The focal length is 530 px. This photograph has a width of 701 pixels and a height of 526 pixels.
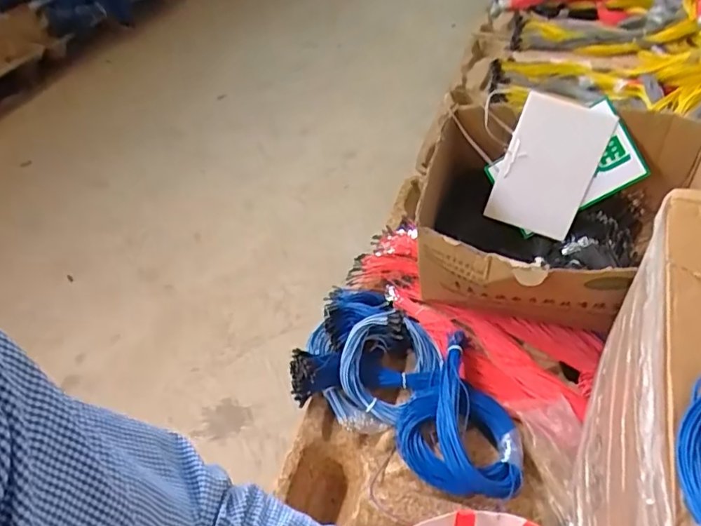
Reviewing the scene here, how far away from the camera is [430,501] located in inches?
37.26

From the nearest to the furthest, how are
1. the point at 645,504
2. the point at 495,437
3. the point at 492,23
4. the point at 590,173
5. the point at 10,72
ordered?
the point at 645,504, the point at 495,437, the point at 590,173, the point at 10,72, the point at 492,23

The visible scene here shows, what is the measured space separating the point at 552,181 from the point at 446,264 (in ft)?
1.195

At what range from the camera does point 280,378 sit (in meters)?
1.208

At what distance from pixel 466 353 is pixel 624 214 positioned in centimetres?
50.3

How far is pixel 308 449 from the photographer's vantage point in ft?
3.362

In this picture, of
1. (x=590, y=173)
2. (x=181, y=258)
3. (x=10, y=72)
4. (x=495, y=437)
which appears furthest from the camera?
(x=10, y=72)

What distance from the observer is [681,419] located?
1.768 ft

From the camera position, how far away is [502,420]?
102.1 cm

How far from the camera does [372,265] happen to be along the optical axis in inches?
52.20

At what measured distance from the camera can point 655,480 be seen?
52.3cm

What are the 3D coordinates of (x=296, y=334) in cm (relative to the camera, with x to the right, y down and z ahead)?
(-14.3, 18.9, 138.9)

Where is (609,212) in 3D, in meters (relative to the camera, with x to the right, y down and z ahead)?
(0.604, -0.117, 1.231)

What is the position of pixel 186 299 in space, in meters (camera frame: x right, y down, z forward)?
(-0.453, 0.099, 1.455)

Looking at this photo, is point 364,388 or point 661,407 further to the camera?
point 364,388

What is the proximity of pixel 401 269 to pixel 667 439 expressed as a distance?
0.848 meters

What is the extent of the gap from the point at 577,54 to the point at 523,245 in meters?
1.248

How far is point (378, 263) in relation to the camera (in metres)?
1.326

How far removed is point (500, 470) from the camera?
945mm

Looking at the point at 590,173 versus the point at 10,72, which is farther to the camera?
the point at 10,72

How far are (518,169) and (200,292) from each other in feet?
2.889

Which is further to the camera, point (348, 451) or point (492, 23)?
point (492, 23)

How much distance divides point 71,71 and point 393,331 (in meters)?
1.475
